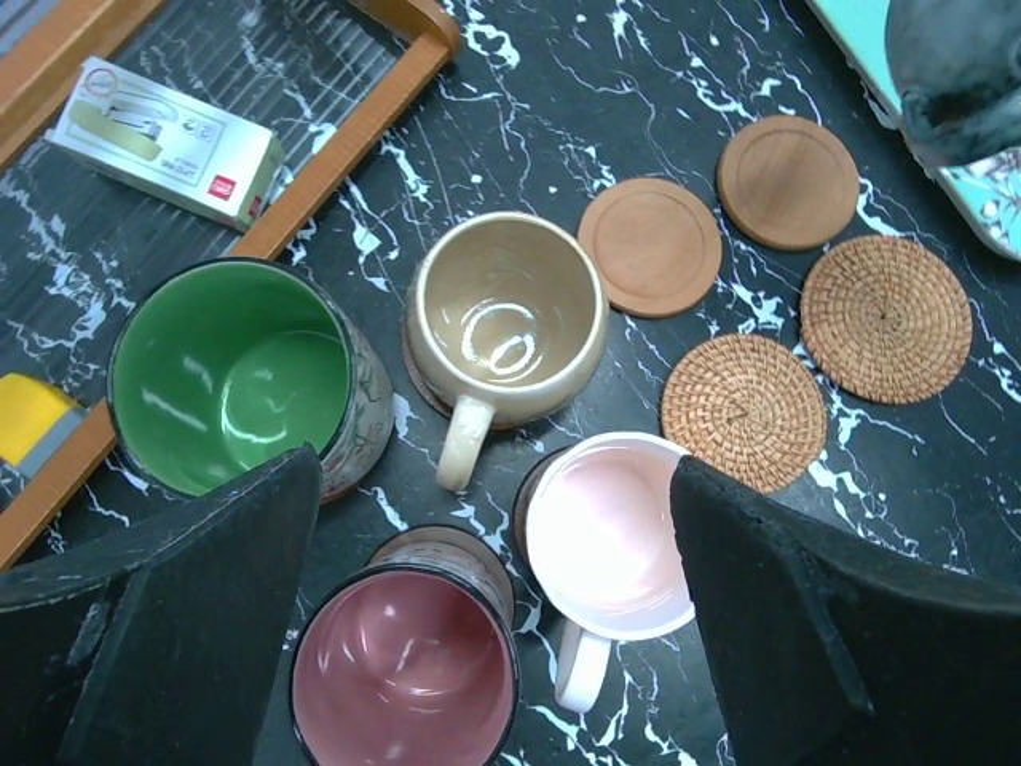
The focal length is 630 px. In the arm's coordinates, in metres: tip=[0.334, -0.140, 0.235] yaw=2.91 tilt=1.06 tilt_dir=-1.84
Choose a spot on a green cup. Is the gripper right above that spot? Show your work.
Green cup: pixel (240, 366)
Spot straight below the gripper: (477, 491)
Offset right in the image ≈ -0.133 m
Offset up in the image ≈ 0.067 m
Image right, in the arm's axes = (cos(yaw), sin(yaw)) = (cos(2.91), sin(2.91)) = (-0.973, 0.230)
Image up, in the arm's axes = (-sin(yaw), cos(yaw)) = (-0.230, -0.973)
Move = offset right × image right + offset up × image up = -0.133 × (-0.973, 0.230) + 0.067 × (-0.230, -0.973) = (0.114, -0.096) m
New position = tip + move = (0.334, -0.140) + (0.114, -0.096) = (0.448, -0.236) m
Distance to move = √(0.114² + (-0.096)²) = 0.149 m
Lined up (within 0.02 m)? 0.149 ≥ 0.02, so no
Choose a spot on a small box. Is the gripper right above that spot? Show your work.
Small box: pixel (144, 134)
Spot straight below the gripper: (477, 491)
Offset right in the image ≈ -0.190 m
Offset up in the image ≈ 0.196 m
Image right, in the arm's axes = (cos(yaw), sin(yaw)) = (cos(2.91), sin(2.91)) = (-0.973, 0.230)
Image up, in the arm's axes = (-sin(yaw), cos(yaw)) = (-0.230, -0.973)
Move = offset right × image right + offset up × image up = -0.190 × (-0.973, 0.230) + 0.196 × (-0.230, -0.973) = (0.140, -0.234) m
New position = tip + move = (0.334, -0.140) + (0.140, -0.234) = (0.474, -0.374) m
Distance to move = √(0.140² + (-0.234)²) = 0.273 m
Lined up (within 0.02 m)? 0.273 ≥ 0.02, so no
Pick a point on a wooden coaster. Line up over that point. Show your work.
Wooden coaster: pixel (884, 307)
Spot straight below the gripper: (477, 491)
Offset right in the image ≈ 0.249 m
Offset up in the image ≈ 0.111 m
Image right, in the arm's axes = (cos(yaw), sin(yaw)) = (cos(2.91), sin(2.91)) = (-0.973, 0.230)
Image up, in the arm's axes = (-sin(yaw), cos(yaw)) = (-0.230, -0.973)
Move = offset right × image right + offset up × image up = 0.249 × (-0.973, 0.230) + 0.111 × (-0.230, -0.973) = (-0.268, -0.051) m
New position = tip + move = (0.334, -0.140) + (-0.268, -0.051) = (0.066, -0.191) m
Distance to move = √((-0.268)² + (-0.051)²) = 0.273 m
Lined up to begin with (within 0.02 m)? 0.273 ≥ 0.02, so no
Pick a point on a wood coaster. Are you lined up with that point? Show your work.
Wood coaster: pixel (785, 171)
Spot straight below the gripper: (477, 491)
Offset right in the image ≈ 0.194 m
Offset up in the image ≈ 0.199 m
Image right, in the arm's axes = (cos(yaw), sin(yaw)) = (cos(2.91), sin(2.91)) = (-0.973, 0.230)
Image up, in the arm's axes = (-sin(yaw), cos(yaw)) = (-0.230, -0.973)
Move = offset right × image right + offset up × image up = 0.194 × (-0.973, 0.230) + 0.199 × (-0.230, -0.973) = (-0.235, -0.149) m
New position = tip + move = (0.334, -0.140) + (-0.235, -0.149) = (0.099, -0.289) m
Distance to move = √((-0.235)² + (-0.149)²) = 0.278 m
Lined up (within 0.02 m)? 0.278 ≥ 0.02, so no
